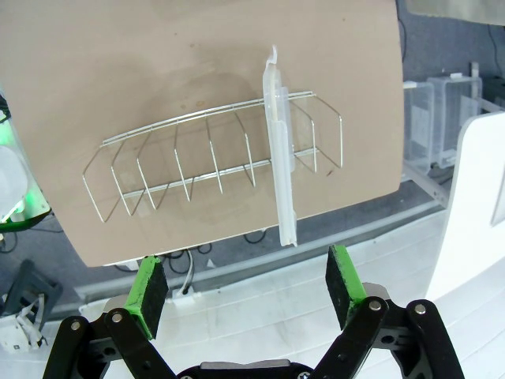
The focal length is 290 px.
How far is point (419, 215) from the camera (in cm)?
172.7
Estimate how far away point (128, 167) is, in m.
0.381
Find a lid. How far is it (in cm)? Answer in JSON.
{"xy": [281, 163], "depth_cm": 24.3}
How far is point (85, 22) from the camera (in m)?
0.273
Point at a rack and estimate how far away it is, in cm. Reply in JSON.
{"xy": [197, 169], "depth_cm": 40.2}
